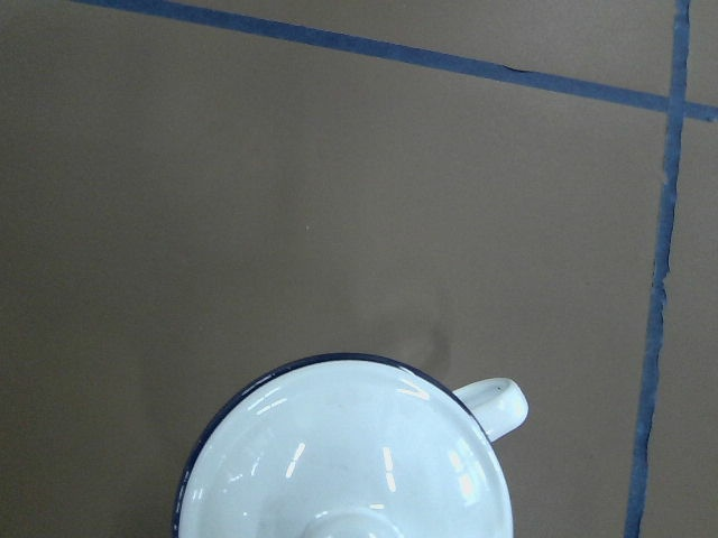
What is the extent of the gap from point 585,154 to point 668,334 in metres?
0.111

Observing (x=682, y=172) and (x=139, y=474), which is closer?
(x=139, y=474)

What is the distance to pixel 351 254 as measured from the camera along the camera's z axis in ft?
0.955

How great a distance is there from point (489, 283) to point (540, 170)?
7.0 cm

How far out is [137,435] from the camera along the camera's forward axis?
0.271 m

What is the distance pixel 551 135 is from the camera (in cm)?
30.8

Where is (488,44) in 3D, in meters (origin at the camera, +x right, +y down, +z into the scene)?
(0.046, -0.128, 0.310)

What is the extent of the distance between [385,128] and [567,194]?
4.23 inches

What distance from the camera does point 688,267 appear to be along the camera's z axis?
30.9 centimetres

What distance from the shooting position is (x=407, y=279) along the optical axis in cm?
29.2

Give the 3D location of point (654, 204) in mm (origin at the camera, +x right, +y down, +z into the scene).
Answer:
(141, -37, 311)

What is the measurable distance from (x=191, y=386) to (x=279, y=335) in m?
0.050

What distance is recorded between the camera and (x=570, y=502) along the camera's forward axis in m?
0.290

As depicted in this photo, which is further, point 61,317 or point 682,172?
point 682,172

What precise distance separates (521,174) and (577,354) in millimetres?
104

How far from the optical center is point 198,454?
192mm

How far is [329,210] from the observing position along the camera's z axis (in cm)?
29.2

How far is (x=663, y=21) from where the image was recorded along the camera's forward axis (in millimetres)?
320

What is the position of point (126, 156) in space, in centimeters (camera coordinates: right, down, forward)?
(-14.8, -6.0, 28.7)

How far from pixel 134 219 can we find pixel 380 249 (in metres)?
0.129
